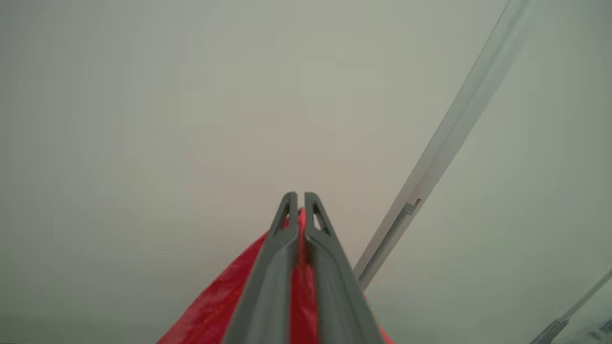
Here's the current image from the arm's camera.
What is the depth value of the grey rail located at (449, 139)? Give it in millimetres.
Answer:
366
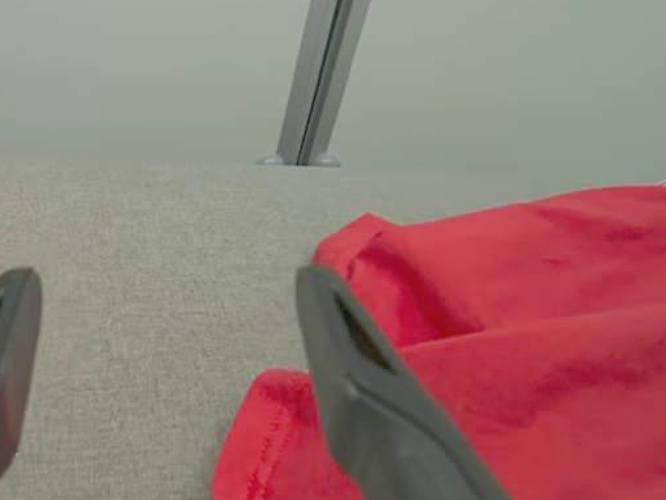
What is the depth value of the spot at (334, 397)? Give it in millimetres.
Answer:
85
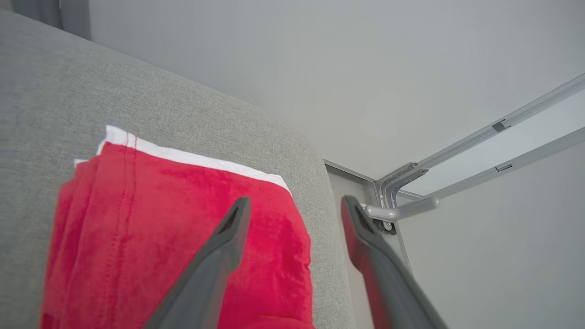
What is the depth value of the grey bench located at (69, 82)? Give it in millimetres.
Answer:
164
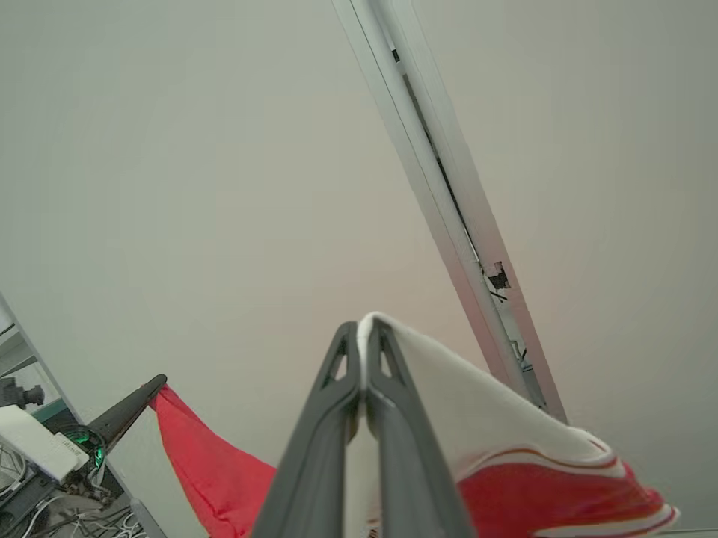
What is the depth value of the spot at (344, 91)? Give it in millimetres.
Answer:
427
